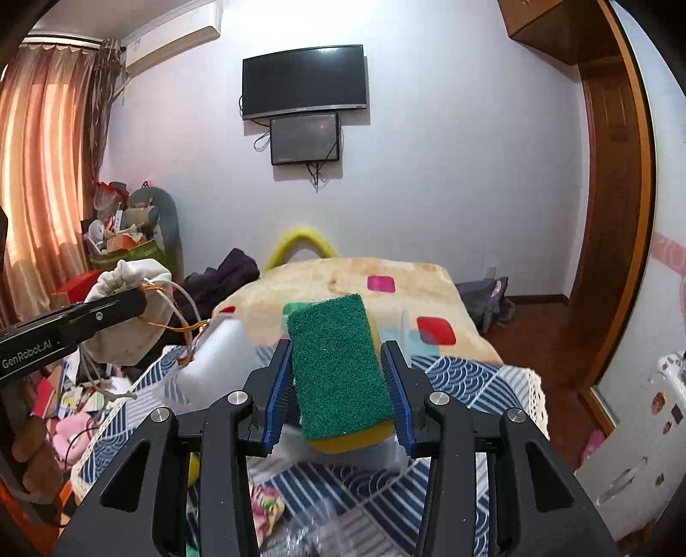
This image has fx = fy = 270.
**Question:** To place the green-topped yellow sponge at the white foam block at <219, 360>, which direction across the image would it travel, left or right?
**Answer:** Left

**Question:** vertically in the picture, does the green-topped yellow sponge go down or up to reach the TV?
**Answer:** Up

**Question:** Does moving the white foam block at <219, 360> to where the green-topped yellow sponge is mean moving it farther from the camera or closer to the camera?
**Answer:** Closer

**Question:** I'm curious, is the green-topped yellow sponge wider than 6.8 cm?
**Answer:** No

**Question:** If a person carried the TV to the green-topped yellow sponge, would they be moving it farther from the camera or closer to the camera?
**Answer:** Closer

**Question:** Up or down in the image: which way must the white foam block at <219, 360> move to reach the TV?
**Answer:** Up

